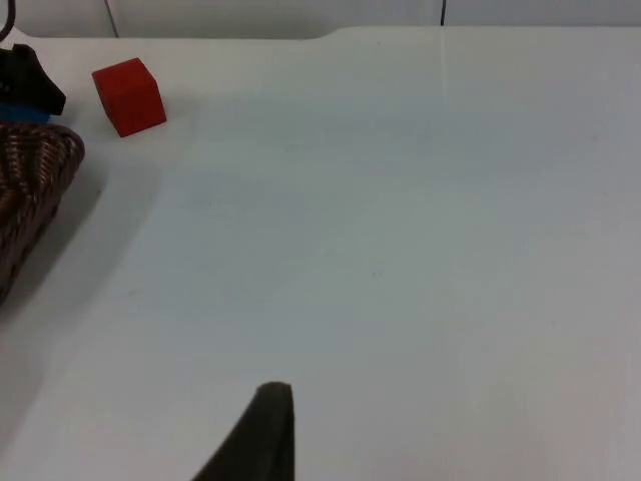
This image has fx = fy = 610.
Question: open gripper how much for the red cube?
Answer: 2.1 inches

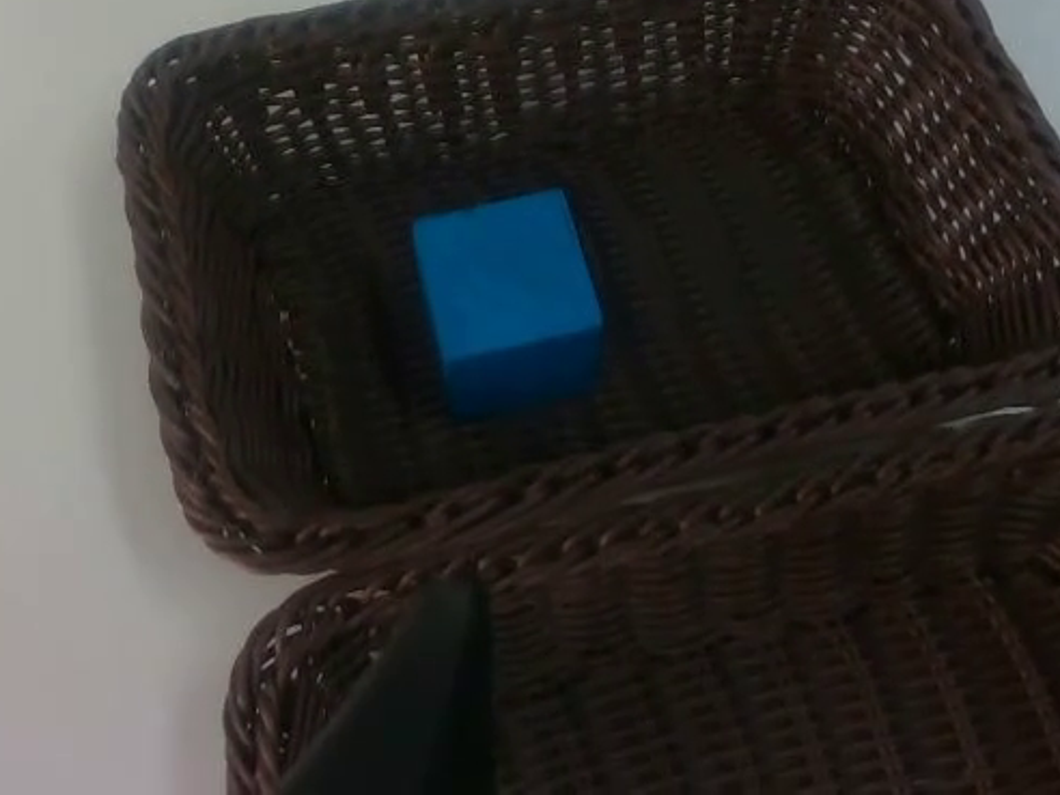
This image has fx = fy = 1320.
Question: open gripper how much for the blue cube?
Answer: 2.0 inches

